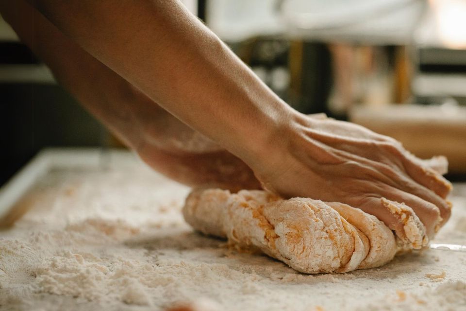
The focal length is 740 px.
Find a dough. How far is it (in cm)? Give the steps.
Location: (301, 230)
Endpoints: (183, 210), (425, 243)
Size in pixels = √((425 - 183)² + (243 - 210)²) = 244 px
Actual size ≈ 20.5 cm
Distance from the camera = focal length × actual size / size in pixels = 740 × 20.5 / 244 = 62.2 cm
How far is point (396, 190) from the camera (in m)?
0.647
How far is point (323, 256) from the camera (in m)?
0.589
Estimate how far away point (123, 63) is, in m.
0.598
